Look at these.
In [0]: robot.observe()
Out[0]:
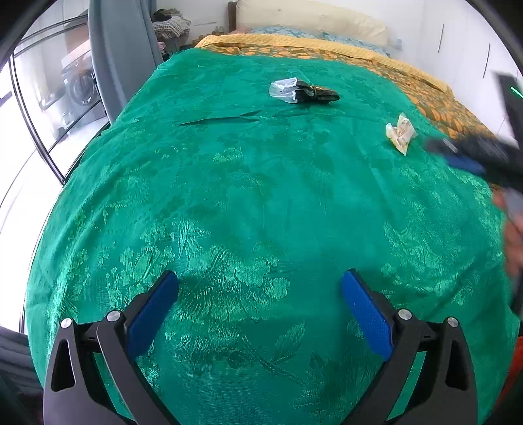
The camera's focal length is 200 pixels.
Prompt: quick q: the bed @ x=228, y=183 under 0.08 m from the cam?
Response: nope

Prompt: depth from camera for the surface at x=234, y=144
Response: I'd estimate 0.183 m.

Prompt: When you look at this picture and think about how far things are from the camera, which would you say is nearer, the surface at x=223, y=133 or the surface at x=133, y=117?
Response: Going with the surface at x=223, y=133.

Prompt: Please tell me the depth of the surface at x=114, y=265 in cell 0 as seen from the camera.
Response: Its depth is about 0.110 m.

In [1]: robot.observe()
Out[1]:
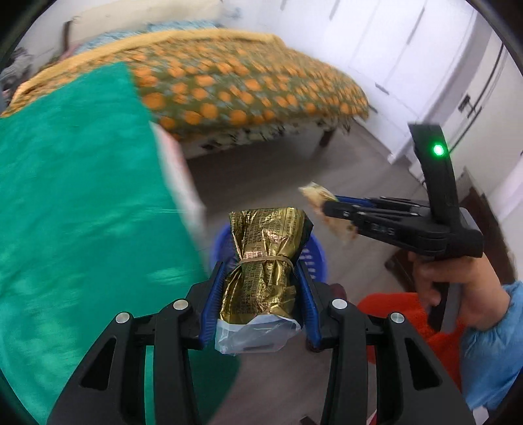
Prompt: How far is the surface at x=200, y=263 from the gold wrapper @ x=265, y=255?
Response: They're about 0.067 m apart.

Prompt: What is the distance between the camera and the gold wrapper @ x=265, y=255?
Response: It's about 0.108 m away.

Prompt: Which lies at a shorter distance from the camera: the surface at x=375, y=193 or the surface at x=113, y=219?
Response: The surface at x=113, y=219, by the look of it.

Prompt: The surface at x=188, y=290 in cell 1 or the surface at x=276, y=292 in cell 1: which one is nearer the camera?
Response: The surface at x=276, y=292 in cell 1 is closest.

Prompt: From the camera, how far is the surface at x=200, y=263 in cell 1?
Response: About 0.151 m from the camera.

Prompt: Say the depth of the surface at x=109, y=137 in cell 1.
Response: 0.202 m from the camera.

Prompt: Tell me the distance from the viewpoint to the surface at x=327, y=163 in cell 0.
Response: It's 0.171 m away.

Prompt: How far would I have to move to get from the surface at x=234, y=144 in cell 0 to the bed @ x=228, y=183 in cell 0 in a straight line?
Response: Looks like 0.054 m.

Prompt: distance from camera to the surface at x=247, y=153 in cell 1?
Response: Maybe 0.971 m.

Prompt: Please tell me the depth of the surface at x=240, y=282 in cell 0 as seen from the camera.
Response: I'd say 0.109 m.

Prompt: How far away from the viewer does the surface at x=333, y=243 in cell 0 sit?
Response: Depth: 0.124 m.

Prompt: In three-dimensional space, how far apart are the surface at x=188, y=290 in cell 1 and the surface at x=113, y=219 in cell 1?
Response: Around 0.096 m, point to point.

